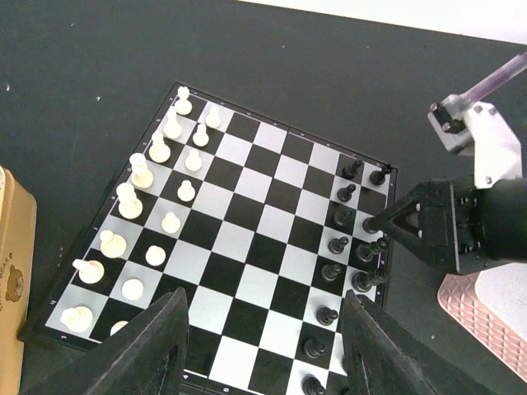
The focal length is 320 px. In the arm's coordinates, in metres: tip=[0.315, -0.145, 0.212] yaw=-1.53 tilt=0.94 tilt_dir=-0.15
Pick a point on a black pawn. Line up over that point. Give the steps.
Black pawn: pixel (344, 193)
Spot straight below the gripper: (208, 342)
Error right in the image ≈ 0.127 m
Error up in the image ≈ 0.145 m
Image right, in the arm's axes = (cos(yaw), sin(yaw)) = (cos(-1.53), sin(-1.53)) = (0.041, -0.999)
Image up, in the arm's axes = (-sin(yaw), cos(yaw)) = (0.999, 0.041)
Move = error right × image right + error up × image up = 0.127 × (0.041, -0.999) + 0.145 × (0.999, 0.041) = (0.150, -0.121) m
New position = tip + move = (0.315, -0.145) + (0.150, -0.121) = (0.465, -0.266) m
Length of the move = √(0.150² + (-0.121)²) = 0.193 m
Lined up before the move (within 0.02 m)? 0.193 ≥ 0.02, so no
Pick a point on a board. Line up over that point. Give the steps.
Board: pixel (248, 253)
Spot straight below the gripper: (208, 342)
Error right in the image ≈ 0.029 m
Error up in the image ≈ 0.077 m
Image right, in the arm's axes = (cos(yaw), sin(yaw)) = (cos(-1.53), sin(-1.53)) = (0.041, -0.999)
Image up, in the arm's axes = (-sin(yaw), cos(yaw)) = (0.999, 0.041)
Move = error right × image right + error up × image up = 0.029 × (0.041, -0.999) + 0.077 × (0.999, 0.041) = (0.078, -0.026) m
New position = tip + move = (0.315, -0.145) + (0.078, -0.026) = (0.393, -0.171) m
Length of the move = √(0.078² + (-0.026)²) = 0.082 m
Lined up before the move (within 0.02 m)? 0.082 ≥ 0.02, so no
